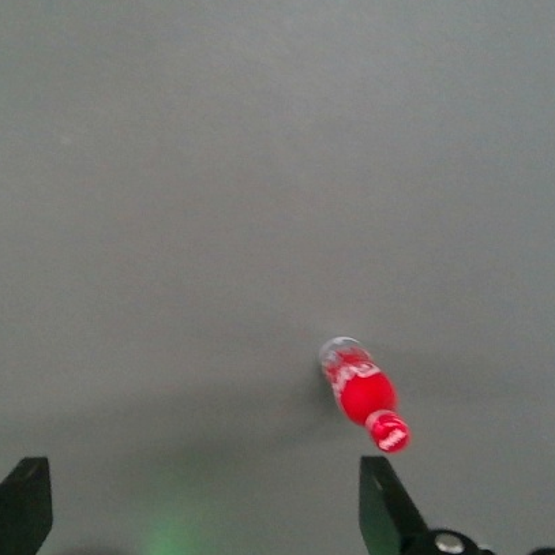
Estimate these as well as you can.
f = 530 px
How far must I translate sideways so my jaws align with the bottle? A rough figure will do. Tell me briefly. About 12 centimeters to the right.
